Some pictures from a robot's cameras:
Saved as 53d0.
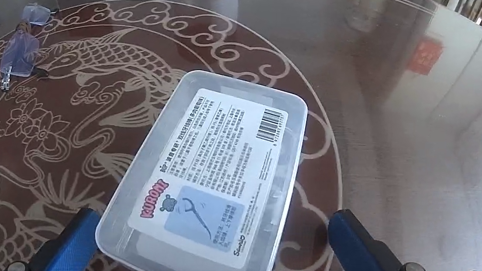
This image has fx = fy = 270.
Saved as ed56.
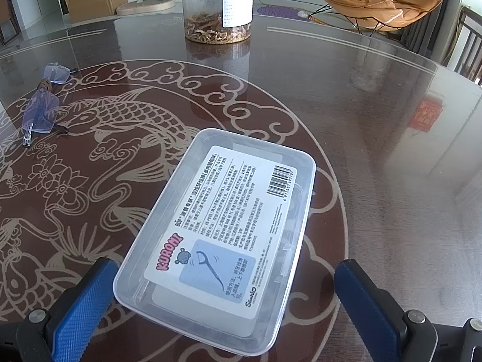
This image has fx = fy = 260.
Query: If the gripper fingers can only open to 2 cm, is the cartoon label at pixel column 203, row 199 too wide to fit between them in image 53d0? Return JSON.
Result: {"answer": true}
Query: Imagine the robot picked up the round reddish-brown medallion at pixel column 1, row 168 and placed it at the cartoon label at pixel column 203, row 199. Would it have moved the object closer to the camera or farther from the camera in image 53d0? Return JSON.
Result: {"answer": "closer"}
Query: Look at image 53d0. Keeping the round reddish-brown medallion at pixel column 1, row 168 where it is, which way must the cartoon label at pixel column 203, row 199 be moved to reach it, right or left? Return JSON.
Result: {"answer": "left"}
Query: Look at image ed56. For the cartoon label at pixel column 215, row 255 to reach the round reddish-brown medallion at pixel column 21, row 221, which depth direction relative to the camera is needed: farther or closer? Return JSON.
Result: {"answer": "farther"}
